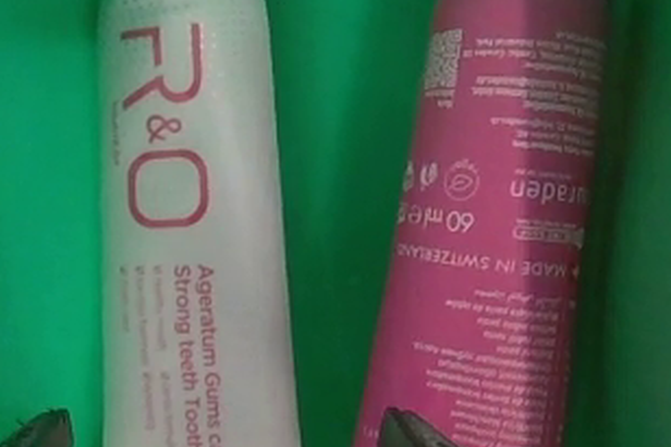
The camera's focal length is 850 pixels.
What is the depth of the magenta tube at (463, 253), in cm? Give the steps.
Real span ≈ 3.2 cm
Edges: (393, 240), (577, 276)
Span in pixels = sqrt((577 - 393)^2 + (276 - 240)^2) = 187 px
Depth = focal length * real span / span in pixels = 850 * 3.2 / 187 = 14.5 cm
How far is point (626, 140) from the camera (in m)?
0.140
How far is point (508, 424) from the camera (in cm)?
14.7
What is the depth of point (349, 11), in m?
0.169
